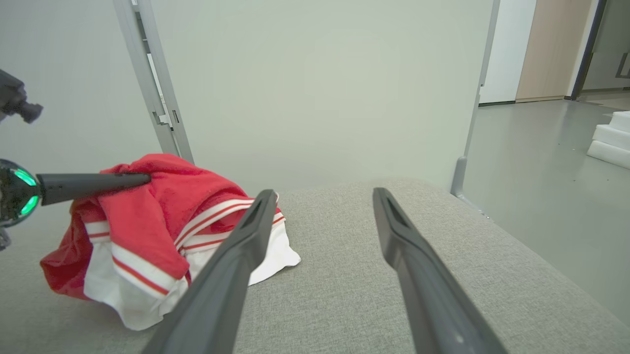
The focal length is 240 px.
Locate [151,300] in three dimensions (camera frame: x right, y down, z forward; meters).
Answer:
(-0.133, 0.101, 0.193)

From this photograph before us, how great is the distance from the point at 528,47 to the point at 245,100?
3503mm

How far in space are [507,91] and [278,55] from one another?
3341mm

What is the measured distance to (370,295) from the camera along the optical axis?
25.5 cm

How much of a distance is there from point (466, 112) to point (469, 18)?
0.292m

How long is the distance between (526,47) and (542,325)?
3.649 m

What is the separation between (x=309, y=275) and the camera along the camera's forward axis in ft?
0.924

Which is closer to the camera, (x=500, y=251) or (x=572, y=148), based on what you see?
(x=500, y=251)

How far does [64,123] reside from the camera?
62.2 centimetres

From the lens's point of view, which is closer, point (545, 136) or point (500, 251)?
point (500, 251)

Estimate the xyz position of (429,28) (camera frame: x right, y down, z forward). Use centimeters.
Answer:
(33.9, -44.1, 70.7)

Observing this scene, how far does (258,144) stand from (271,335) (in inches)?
23.60

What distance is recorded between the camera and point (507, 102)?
2.901 meters

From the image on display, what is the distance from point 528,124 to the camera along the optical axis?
2.134 m

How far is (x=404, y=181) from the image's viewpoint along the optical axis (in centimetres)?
51.3

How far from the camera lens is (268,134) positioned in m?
0.744

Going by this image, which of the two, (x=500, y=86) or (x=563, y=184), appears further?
(x=500, y=86)

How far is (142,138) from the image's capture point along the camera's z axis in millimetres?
680

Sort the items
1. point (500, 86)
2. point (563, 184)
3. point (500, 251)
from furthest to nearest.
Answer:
point (500, 86), point (563, 184), point (500, 251)

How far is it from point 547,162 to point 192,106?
193.6cm

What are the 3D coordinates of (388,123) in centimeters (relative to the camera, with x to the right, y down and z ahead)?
(24.5, -17.8, 80.7)

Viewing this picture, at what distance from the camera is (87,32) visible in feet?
1.827

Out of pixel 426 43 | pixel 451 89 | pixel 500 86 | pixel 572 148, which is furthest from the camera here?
pixel 500 86
